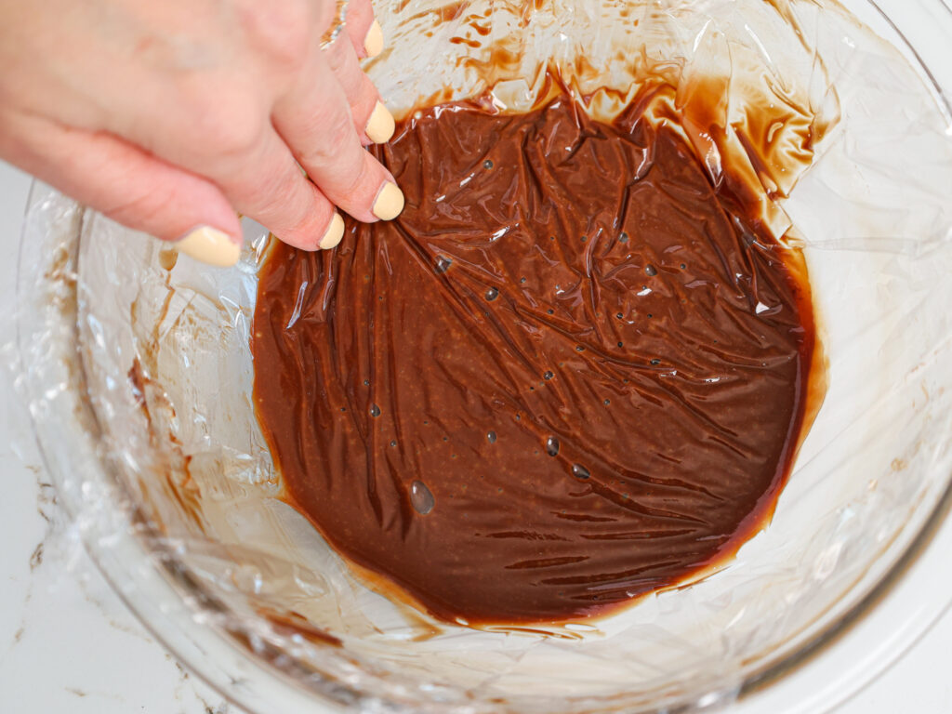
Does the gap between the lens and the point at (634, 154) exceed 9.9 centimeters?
Yes

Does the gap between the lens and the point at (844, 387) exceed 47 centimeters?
No

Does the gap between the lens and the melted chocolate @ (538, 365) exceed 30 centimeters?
No

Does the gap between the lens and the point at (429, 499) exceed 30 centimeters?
No

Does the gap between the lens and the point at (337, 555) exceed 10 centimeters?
Yes

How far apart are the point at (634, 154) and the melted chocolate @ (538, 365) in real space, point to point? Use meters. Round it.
Straight line: 0.07 meters.

